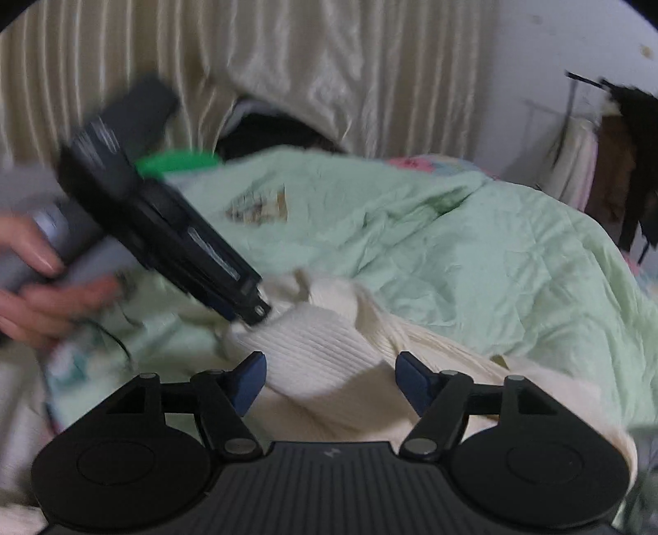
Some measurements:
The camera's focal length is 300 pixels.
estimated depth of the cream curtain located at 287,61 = 777 mm.
